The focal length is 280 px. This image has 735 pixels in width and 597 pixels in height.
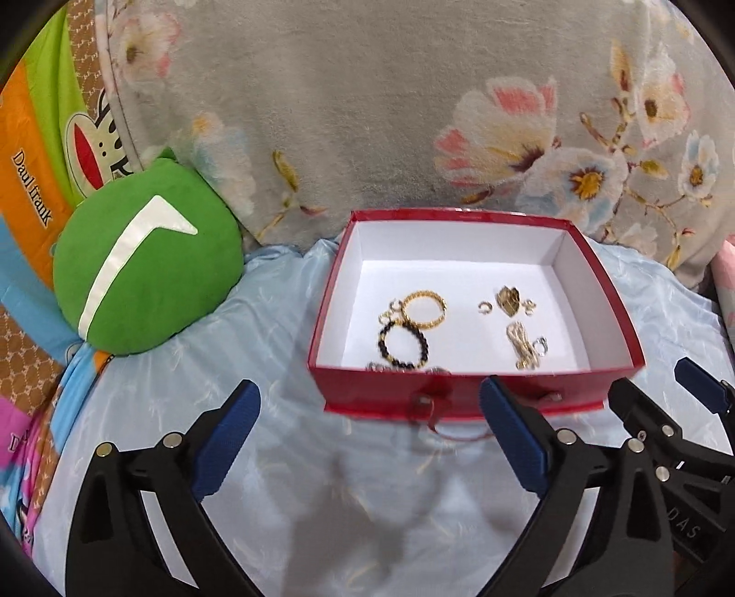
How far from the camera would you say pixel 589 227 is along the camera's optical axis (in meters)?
0.395

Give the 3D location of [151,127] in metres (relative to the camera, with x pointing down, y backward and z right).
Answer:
(-0.296, -0.314, -0.373)

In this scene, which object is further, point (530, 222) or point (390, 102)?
point (530, 222)

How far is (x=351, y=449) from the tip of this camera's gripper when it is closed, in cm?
15.7

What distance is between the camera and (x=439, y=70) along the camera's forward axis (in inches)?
9.88

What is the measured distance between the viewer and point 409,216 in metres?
0.381

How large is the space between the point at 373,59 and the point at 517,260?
0.357 meters

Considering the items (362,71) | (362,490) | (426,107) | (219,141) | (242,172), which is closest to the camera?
(362,490)

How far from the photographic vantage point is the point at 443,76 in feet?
0.841

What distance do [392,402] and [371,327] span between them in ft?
0.383

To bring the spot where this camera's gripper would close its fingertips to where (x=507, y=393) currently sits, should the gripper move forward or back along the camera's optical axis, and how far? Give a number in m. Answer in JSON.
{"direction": "back", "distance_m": 0.038}

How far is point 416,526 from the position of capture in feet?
0.587

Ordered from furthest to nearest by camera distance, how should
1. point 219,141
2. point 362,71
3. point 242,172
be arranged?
point 242,172 > point 219,141 > point 362,71

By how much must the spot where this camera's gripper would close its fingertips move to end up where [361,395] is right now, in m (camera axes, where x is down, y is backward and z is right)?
(0.055, -0.119, -0.005)

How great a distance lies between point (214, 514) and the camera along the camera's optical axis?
182 millimetres

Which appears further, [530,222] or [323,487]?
[530,222]

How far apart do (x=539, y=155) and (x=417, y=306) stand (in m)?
0.291

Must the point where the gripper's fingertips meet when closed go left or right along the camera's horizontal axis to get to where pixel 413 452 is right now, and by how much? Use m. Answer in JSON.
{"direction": "right", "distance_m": 0.044}

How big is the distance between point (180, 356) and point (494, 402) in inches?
15.77

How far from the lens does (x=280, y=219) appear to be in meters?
0.451

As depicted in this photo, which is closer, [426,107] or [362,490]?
[362,490]

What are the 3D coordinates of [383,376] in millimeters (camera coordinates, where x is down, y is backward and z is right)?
(62, -219, 13)

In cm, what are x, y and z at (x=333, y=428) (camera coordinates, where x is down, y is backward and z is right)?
(12.9, -25.9, -3.3)

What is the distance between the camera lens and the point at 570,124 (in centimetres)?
26.2

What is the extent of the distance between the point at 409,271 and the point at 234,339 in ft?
0.874

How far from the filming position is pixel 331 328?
286 millimetres

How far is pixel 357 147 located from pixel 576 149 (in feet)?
1.077
